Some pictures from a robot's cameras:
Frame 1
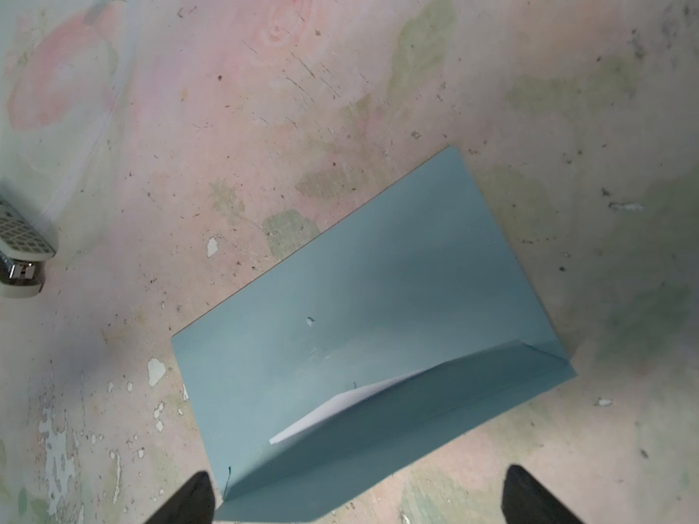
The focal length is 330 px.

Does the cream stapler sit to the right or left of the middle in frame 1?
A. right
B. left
B

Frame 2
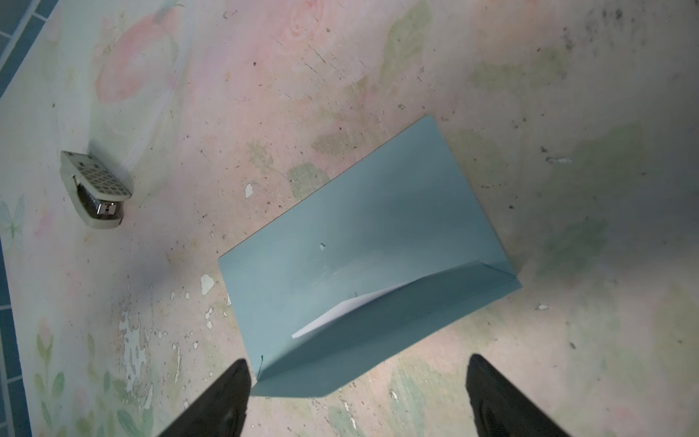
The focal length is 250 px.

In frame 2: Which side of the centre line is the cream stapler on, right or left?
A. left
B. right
A

